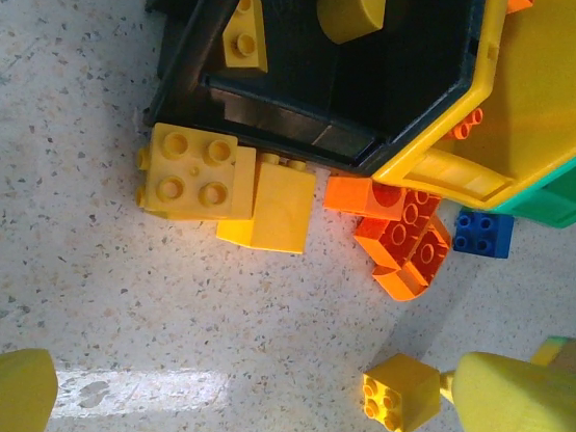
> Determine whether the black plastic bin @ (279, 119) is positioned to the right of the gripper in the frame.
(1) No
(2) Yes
2
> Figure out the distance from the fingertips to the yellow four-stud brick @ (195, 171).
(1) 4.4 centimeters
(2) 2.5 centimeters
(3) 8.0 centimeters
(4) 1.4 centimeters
3
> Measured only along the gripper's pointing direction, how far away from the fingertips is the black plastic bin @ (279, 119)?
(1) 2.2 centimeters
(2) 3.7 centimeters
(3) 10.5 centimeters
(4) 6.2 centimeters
3
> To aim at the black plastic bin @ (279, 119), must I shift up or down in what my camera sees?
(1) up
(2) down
1
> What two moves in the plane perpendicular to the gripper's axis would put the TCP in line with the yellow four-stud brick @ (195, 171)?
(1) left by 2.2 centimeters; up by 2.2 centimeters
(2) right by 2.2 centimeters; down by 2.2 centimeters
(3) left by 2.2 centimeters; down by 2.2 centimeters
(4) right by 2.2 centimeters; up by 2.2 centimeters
1
